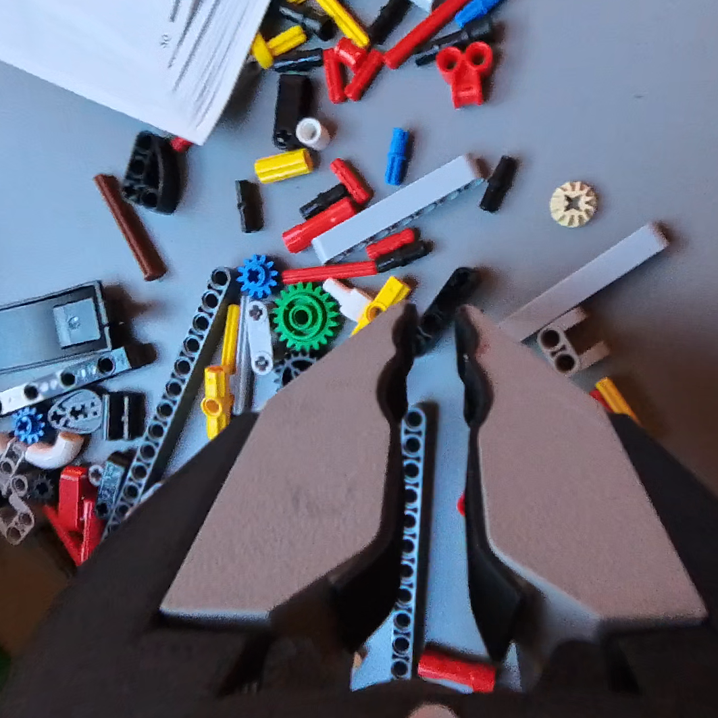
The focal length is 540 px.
(1) The point at (552, 540) is how far from the camera, in millimetres?
Solution: approx. 70 mm
(2) Has the point at (244, 593) got more than 130 mm of space between it and the camera? (Y/N)
Solution: N
(3) What's the camera depth reading for the point at (59, 361), in millimetres?
Solution: approx. 211 mm
(4) How far off is the point at (556, 121) from whoever took this picture, in millimetres?
Solution: approx. 150 mm
(5) Does the camera see the point at (82, 71) at a greater distance than the point at (480, 260)? (Y/N)
Solution: Y
(6) I want to know how far the point at (155, 334) is from the camera. [millimetres]
Solution: approx. 202 mm
(7) Could you work out the distance between the point at (244, 593) and the point at (155, 334), in millimetres?
Solution: approx. 148 mm
